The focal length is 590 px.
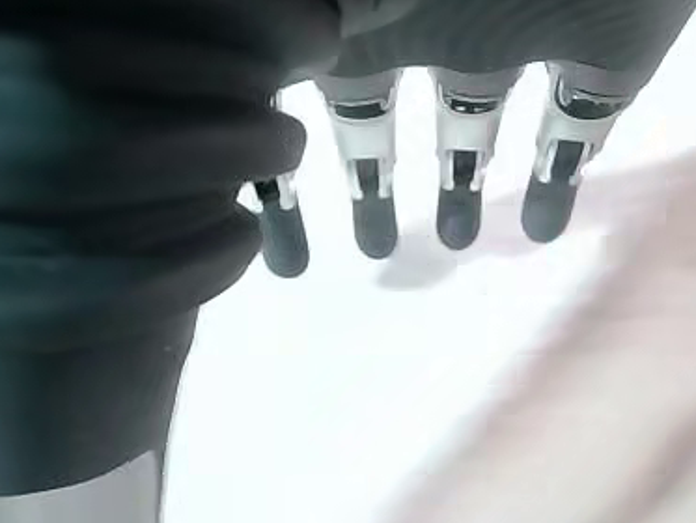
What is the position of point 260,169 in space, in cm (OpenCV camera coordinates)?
(-0.9, -1.0, 6.8)

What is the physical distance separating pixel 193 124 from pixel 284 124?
1.4 centimetres

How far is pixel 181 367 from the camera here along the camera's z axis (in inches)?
2.73

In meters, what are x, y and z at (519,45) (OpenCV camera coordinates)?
(0.027, -0.033, 0.096)

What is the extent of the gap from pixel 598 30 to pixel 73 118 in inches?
3.00

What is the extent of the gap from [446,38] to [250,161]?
4.4 cm

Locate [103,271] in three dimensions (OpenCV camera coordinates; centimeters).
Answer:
(-2.2, 0.1, 5.6)

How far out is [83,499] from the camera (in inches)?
2.52

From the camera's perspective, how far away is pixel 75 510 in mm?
64

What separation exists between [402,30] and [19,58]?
5.9cm

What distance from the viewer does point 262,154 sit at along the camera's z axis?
2.61 inches

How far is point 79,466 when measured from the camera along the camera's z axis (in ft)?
0.204

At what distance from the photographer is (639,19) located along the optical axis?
0.090m

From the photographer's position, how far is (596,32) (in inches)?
3.67

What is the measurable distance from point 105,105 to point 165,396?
1.27 inches

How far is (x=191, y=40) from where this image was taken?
0.182 feet

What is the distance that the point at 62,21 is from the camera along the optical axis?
0.048 meters

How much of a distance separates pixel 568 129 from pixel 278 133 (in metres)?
0.091
